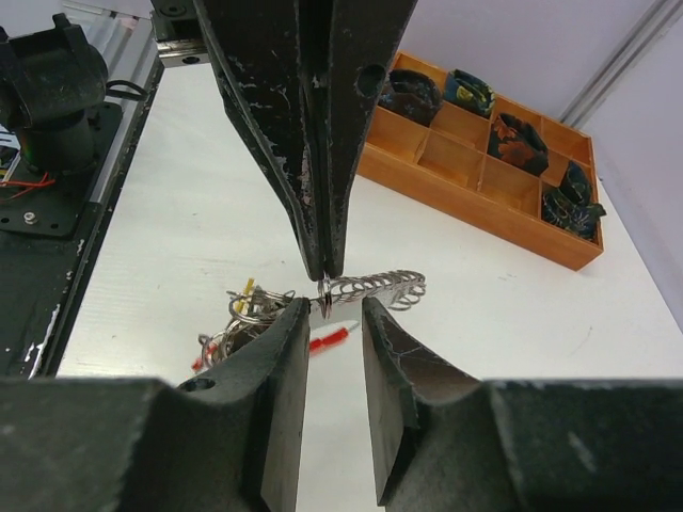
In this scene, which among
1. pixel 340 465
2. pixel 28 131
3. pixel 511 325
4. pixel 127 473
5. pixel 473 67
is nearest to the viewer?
pixel 127 473

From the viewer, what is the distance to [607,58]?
69.9 centimetres

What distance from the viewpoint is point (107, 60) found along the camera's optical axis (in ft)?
1.784

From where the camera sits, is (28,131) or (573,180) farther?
(573,180)

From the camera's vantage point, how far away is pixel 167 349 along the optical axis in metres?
0.359

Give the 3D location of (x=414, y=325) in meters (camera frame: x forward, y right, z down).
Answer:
(0.438, 0.077, 0.072)

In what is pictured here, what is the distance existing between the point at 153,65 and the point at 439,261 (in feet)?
1.524

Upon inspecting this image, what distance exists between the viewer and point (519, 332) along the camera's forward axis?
46.9 cm

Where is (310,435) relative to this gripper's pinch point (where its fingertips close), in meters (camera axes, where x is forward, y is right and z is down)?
(0.200, -0.024, 0.133)

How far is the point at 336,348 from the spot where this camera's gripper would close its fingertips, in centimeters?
26.1

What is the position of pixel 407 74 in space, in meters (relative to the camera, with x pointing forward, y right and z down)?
(0.586, 0.093, -0.259)

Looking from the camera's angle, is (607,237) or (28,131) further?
(607,237)

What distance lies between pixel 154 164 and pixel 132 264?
0.135 metres

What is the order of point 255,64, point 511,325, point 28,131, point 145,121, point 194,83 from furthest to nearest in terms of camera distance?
point 194,83, point 145,121, point 511,325, point 28,131, point 255,64

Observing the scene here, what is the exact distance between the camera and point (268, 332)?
0.352 feet

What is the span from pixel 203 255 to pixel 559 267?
0.446 meters

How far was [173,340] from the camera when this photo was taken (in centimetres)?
36.4

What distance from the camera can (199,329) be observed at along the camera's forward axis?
0.376 meters

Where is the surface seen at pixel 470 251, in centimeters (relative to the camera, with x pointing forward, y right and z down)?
(52.1, 16.1, -0.8)

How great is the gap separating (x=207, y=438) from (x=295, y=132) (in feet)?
0.289

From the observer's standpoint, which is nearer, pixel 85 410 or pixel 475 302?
pixel 85 410

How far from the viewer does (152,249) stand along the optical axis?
1.343 feet

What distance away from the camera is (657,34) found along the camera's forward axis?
64.0 cm

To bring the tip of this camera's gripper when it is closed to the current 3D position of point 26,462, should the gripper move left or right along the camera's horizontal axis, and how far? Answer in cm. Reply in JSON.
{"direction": "left", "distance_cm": 2.1}

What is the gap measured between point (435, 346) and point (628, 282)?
330 millimetres

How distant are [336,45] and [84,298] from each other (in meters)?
0.362

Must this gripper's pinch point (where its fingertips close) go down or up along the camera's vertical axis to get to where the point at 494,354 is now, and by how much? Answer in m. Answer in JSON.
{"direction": "down", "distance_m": 0.087}
